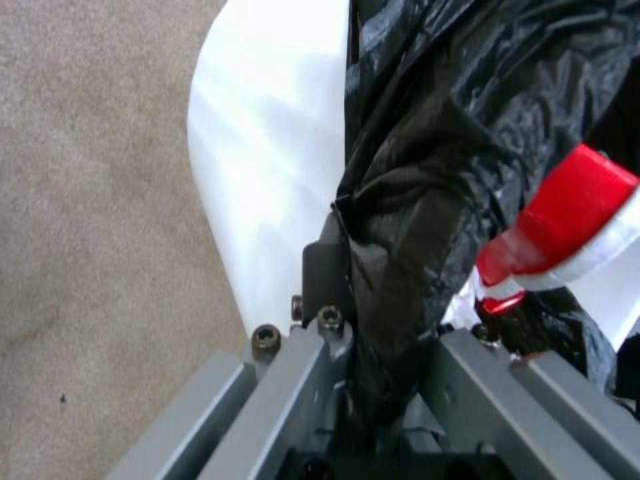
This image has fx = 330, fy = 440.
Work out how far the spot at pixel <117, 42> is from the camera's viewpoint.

18.7 in

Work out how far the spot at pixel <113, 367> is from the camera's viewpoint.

16.2 in

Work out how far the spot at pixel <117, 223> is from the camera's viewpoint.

17.3 in

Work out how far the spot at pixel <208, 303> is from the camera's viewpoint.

20.3 in

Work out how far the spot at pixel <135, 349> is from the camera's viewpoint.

17.1 in

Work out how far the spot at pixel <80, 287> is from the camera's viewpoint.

15.7 in

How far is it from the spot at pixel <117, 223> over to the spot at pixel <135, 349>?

5.2 in

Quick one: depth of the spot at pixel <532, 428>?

2.4 in

